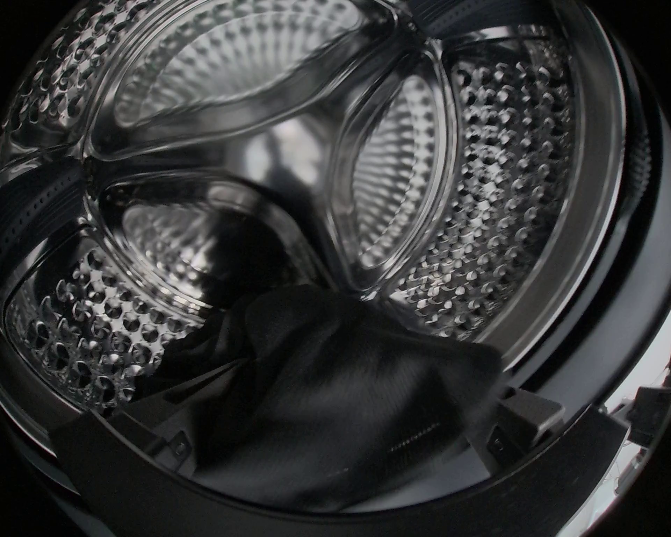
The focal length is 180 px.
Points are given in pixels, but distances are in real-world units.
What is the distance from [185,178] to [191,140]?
1.49 inches

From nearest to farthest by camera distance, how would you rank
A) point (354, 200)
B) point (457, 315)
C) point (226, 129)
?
point (226, 129), point (354, 200), point (457, 315)

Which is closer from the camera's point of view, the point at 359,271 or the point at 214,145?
the point at 214,145

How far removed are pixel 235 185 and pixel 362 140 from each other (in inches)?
5.57

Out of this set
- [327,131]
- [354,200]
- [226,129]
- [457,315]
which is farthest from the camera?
[457,315]

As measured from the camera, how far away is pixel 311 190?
0.18 meters

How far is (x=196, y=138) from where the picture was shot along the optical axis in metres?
0.12

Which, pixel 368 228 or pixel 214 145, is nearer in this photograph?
pixel 214 145

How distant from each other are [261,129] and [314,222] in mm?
112

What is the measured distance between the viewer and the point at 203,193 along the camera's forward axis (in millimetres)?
151

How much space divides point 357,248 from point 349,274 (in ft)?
0.14

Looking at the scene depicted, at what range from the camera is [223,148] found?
0.13 m

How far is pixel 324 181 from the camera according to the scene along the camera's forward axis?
182 millimetres

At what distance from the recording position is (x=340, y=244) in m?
0.24

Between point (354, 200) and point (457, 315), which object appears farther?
point (457, 315)

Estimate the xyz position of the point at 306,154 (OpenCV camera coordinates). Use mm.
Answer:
(-29, -111, 159)

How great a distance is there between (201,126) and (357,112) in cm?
15.0

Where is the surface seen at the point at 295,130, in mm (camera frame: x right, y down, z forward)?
(-37, -127, 142)

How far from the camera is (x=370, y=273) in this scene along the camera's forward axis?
29.2 centimetres

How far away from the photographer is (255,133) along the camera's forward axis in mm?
131

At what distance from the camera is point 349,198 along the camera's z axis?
20.6 centimetres

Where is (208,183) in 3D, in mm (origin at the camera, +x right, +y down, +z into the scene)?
(-125, -83, 146)

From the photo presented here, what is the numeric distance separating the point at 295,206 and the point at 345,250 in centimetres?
9.4
